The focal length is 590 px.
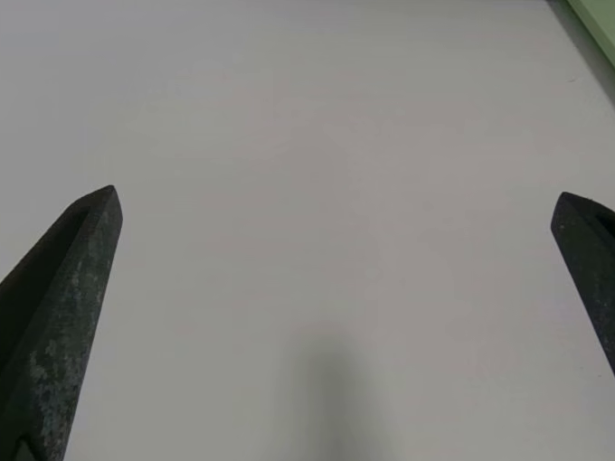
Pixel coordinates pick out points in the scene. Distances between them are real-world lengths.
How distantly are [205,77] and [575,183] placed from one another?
7.70 inches

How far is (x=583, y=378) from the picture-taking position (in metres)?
0.197

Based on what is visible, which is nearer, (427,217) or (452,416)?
(452,416)

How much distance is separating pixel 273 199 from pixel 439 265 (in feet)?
0.245

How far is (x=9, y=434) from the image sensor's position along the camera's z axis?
7.0cm

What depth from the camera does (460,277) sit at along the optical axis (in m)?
0.226

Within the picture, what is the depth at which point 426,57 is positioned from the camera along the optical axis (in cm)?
34.3

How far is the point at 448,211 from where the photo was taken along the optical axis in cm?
25.2

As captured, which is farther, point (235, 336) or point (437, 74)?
point (437, 74)

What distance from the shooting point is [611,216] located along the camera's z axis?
0.361ft

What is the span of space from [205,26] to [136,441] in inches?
10.44

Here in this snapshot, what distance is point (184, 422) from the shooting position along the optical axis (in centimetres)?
18.0

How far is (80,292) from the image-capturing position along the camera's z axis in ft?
0.323

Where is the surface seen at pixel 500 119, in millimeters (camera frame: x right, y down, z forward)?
(99, -57, 301)

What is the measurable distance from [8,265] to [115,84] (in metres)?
0.130

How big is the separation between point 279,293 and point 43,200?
11.3cm

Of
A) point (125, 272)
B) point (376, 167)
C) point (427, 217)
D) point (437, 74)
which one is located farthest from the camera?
point (437, 74)

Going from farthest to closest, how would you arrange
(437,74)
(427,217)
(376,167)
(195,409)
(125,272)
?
1. (437,74)
2. (376,167)
3. (427,217)
4. (125,272)
5. (195,409)

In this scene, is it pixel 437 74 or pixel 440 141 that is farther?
pixel 437 74

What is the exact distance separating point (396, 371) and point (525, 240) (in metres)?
0.086

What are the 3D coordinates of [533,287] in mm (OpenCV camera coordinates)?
(86, 22, 224)

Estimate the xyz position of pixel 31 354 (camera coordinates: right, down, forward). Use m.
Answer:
(-0.037, 0.017, 0.077)

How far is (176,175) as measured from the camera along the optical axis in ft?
0.858
